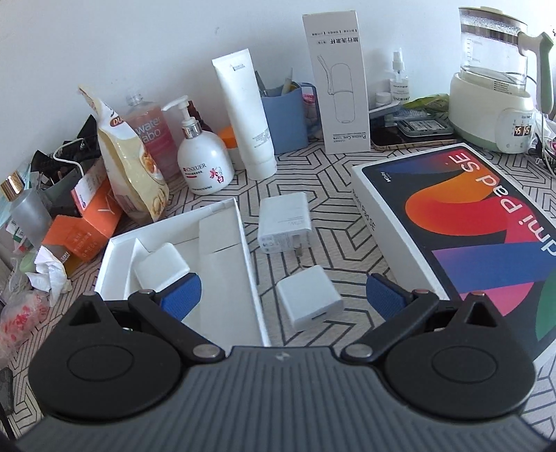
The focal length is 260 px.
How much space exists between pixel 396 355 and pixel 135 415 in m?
0.064

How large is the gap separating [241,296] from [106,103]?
44.5 centimetres

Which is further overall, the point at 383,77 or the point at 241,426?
the point at 383,77

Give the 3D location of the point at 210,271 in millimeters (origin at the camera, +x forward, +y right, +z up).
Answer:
(222, -63, -50)

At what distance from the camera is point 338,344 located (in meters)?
0.179

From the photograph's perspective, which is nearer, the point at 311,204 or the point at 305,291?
the point at 305,291

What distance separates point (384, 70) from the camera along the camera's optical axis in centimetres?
40.9

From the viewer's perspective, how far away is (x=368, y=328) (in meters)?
0.184

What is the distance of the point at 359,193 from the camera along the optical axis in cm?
27.0

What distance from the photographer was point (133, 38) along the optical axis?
0.318 m

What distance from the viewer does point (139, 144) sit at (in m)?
0.289

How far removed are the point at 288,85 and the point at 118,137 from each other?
0.882 feet

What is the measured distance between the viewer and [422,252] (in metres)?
0.177

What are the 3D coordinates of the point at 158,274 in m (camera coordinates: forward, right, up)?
(0.227, -0.120, -0.058)

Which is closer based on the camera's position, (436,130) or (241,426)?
(241,426)

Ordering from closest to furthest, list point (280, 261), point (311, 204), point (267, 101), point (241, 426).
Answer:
point (241, 426)
point (280, 261)
point (311, 204)
point (267, 101)

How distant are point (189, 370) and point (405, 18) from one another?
1.853 ft

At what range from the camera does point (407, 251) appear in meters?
0.184

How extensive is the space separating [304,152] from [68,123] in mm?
490

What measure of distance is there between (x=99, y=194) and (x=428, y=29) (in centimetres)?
65.7

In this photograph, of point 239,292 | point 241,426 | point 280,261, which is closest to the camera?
point 241,426

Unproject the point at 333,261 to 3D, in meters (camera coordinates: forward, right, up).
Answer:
(0.242, 0.050, -0.045)

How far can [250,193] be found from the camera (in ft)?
1.180
